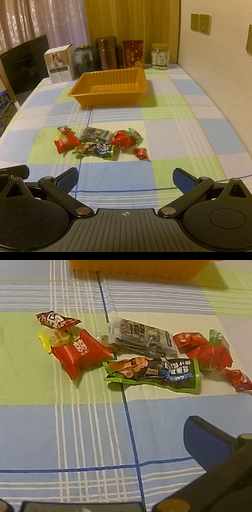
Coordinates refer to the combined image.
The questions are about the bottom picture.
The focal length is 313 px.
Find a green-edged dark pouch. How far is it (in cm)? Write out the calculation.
Pixel: (154, 375)
Edge pixels: (104, 366), (200, 376)
Span in the image = sqrt((200 - 104)^2 + (376 - 366)^2) = 97 px
True span ≈ 11.2 cm
Depth = focal length * true span / span in the image = 313 * 11.2 / 97 = 36.1 cm
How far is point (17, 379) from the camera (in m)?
0.343
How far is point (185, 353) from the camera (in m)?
0.389
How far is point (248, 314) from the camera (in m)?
0.461
